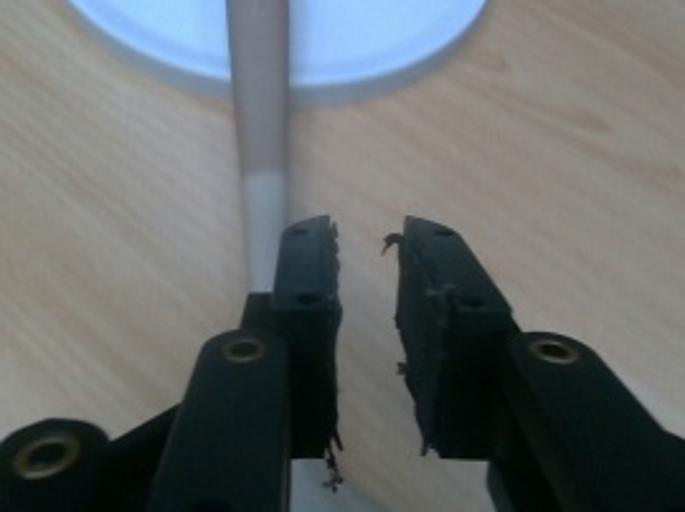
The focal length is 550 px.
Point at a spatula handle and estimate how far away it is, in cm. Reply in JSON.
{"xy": [260, 77], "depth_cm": 19.7}
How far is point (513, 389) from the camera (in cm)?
6.9
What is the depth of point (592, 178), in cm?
21.8
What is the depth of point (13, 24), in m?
0.224
